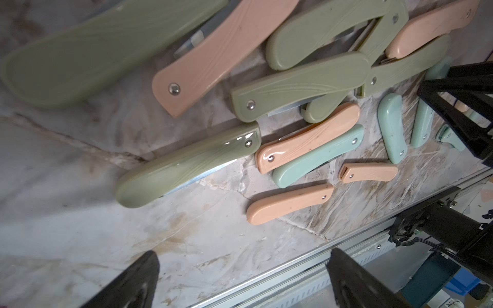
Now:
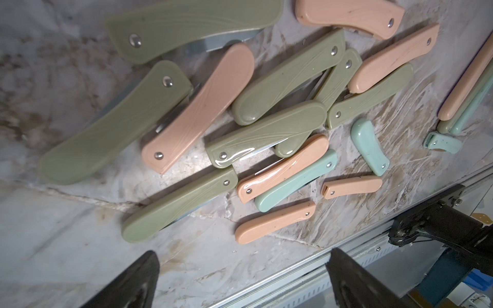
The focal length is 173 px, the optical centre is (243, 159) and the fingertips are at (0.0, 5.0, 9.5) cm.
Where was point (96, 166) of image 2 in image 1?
[87, 86]
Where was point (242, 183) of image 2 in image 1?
[264, 149]
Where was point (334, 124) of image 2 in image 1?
[368, 91]
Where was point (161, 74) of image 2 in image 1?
out of view
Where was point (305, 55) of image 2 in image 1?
out of view
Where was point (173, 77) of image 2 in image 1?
out of view
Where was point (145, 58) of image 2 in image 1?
out of view
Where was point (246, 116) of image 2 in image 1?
[283, 57]
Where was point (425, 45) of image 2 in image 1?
[465, 17]
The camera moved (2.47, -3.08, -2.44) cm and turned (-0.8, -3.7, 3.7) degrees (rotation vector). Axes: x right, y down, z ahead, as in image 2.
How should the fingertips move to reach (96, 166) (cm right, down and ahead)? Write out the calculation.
Match in image 1: (87, 86)
Lens distortion: small
Without the rotation = (87, 86) rotated by (0.8, 3.7, -3.7) degrees = (101, 97)
Parallax in y = 97 - 166 = -69 px
Pixels from centre = 97 - 159 = -62 px
Depth = (focal length * move down - pixels from centre * move ahead) / parallax = (173 * (-3.08) - (-62) * (-2.44)) / (-69) = (-532.84 - 151.28) / (-69) = -684.12 / (-69) = 9.9 cm
Right of the camera = (x - centre x) * depth / focal length = (96 - 243) * 9.9 / 173 = -8.4 cm
Down from the camera = (y - centre y) * depth / focal length = (166 - 159) * 9.9 / 173 = 0.4 cm
From the fingertips = (right, down, depth) - fingertips = (-8.4, 0.4, 9.9) - (0.0, 5.0, 9.5) = (-8.4, -4.6, 0.4) cm
Would closing now pinch that exact spot? no
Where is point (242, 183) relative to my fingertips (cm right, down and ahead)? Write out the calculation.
Match in image 1: (264, 149)
Lens distortion: small
Without the rotation = (264, 149) rotated by (0.8, 3.7, -3.7) degrees = (275, 145)
Parallax in y = 145 - 183 = -38 px
Pixels from centre = 145 - 159 = -14 px
Depth = (focal length * move down - pixels from centre * move ahead) / parallax = (173 * (-3.08) - (-14) * (-2.44)) / (-38) = (-532.84 - 34.16) / (-38) = -567 / (-38) = 14.9 cm
Right of the camera ≈ -0.1 cm
Down from the camera ≈ 1.9 cm
From the fingertips = (right, down, depth) - fingertips = (-0.1, 1.9, 14.9) - (0.0, 5.0, 9.5) = (-0.1, -3.1, 5.4) cm
Would closing now pinch that exact spot? no
